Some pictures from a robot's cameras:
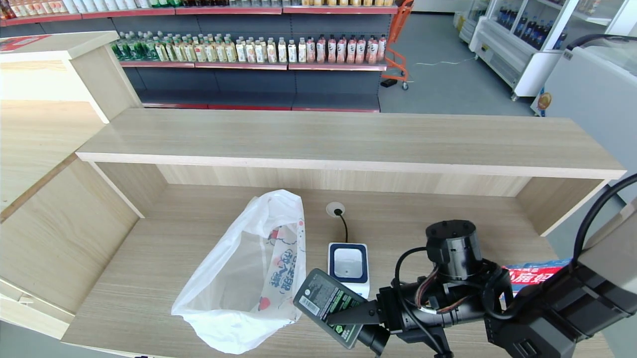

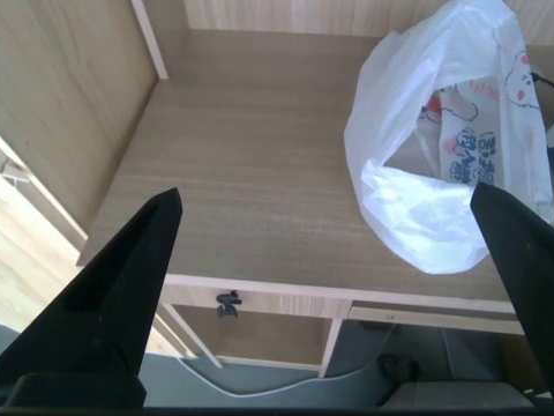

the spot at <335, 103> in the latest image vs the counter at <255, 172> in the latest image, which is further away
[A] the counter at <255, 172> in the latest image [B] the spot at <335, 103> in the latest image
B
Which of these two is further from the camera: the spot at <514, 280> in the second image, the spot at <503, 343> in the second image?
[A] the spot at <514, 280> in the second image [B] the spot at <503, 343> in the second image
B
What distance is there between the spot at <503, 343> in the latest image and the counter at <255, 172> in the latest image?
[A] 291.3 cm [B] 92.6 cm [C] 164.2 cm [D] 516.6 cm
B
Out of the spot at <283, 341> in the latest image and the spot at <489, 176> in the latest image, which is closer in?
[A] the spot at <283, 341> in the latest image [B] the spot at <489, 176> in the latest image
B
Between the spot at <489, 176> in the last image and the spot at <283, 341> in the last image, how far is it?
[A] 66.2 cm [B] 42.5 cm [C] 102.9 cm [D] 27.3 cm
A
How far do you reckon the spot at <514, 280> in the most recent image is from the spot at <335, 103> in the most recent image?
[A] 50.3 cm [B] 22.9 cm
A
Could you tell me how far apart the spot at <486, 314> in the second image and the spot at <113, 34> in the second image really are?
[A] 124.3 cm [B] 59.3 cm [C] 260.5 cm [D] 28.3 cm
B
